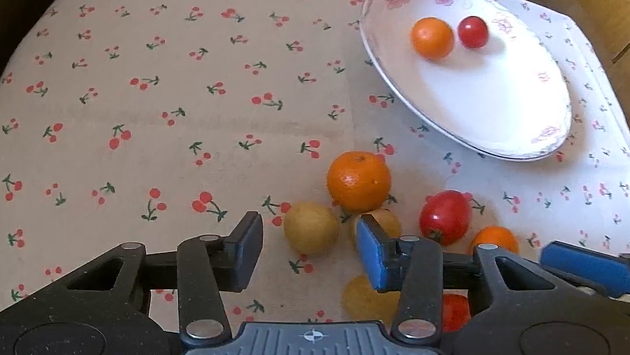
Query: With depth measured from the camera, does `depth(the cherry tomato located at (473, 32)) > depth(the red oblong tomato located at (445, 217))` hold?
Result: yes
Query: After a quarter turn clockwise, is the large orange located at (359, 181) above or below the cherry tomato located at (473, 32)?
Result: above
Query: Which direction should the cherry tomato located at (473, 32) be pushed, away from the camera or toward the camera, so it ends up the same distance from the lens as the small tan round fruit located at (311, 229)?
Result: toward the camera
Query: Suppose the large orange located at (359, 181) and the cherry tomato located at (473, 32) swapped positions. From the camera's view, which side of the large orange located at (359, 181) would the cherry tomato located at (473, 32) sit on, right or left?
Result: left
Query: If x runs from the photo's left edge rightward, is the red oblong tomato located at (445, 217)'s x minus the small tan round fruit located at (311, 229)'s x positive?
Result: yes
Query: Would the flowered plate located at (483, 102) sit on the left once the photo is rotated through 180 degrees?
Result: yes
